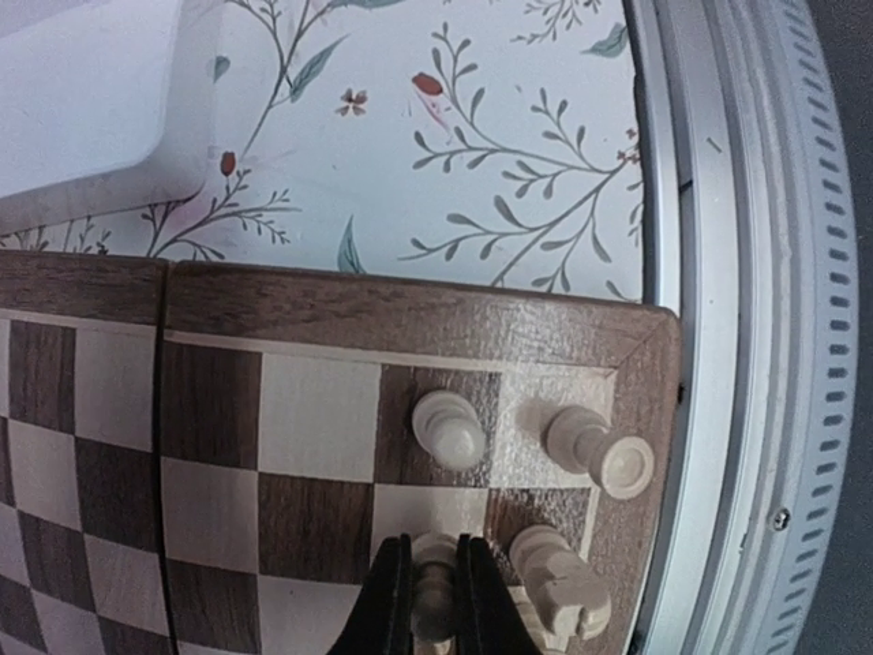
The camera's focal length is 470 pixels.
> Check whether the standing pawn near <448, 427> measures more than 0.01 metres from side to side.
yes
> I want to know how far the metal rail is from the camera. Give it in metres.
~0.148 metres
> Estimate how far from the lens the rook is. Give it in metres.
~0.089 metres
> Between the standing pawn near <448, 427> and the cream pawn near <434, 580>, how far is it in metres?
~0.034 metres
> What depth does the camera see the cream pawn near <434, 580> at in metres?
~0.089 metres
